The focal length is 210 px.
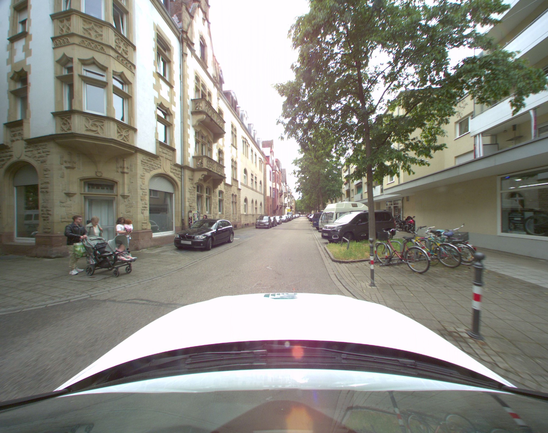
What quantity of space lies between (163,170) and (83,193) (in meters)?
3.54

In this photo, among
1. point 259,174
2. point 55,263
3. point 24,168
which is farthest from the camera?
point 259,174

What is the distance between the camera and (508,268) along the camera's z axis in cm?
542

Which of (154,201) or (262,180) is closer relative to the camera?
(154,201)

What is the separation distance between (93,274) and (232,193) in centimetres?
1588

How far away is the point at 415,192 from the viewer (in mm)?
14044

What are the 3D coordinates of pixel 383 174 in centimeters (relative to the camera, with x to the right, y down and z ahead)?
(548, -208, 1064)

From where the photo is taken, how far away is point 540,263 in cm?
591

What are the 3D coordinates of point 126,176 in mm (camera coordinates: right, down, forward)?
(-6634, -1668, 8993)

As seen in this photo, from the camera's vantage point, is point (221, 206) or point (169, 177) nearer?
point (169, 177)

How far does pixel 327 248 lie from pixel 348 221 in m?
2.87

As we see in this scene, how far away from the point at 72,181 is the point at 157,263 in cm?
494

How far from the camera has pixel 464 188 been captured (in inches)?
382

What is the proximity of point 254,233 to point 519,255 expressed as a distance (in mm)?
15153

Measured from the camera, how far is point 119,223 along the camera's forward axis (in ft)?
23.7

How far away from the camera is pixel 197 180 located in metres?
13.3

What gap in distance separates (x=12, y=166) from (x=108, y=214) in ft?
13.6

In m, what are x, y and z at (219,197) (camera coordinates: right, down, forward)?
(-5.38, -1.66, 19.02)

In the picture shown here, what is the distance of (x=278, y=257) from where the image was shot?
780 centimetres

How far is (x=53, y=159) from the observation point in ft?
25.7

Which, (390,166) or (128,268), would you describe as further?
(390,166)

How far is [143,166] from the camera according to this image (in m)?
9.55

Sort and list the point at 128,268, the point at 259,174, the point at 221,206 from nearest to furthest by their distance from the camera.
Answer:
the point at 128,268 → the point at 221,206 → the point at 259,174
